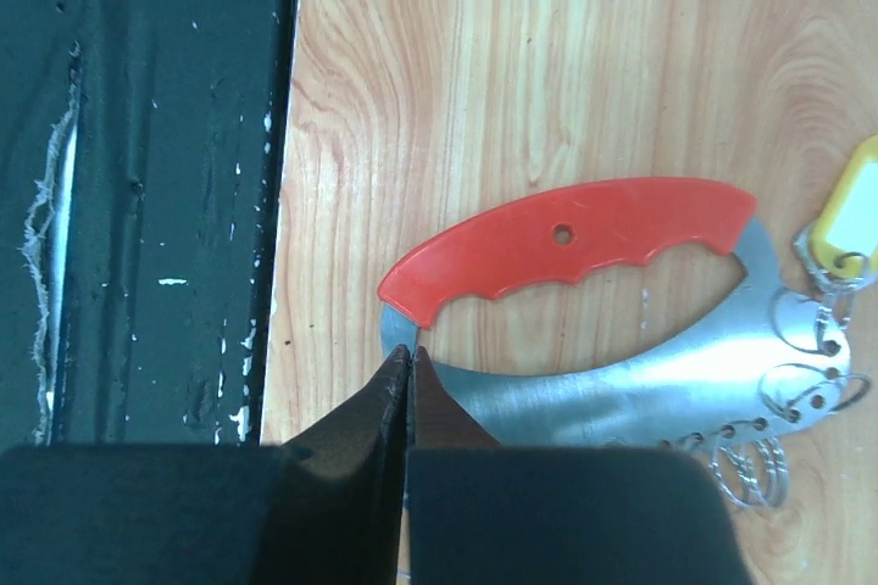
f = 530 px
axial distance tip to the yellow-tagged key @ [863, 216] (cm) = 4
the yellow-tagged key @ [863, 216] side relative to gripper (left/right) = right
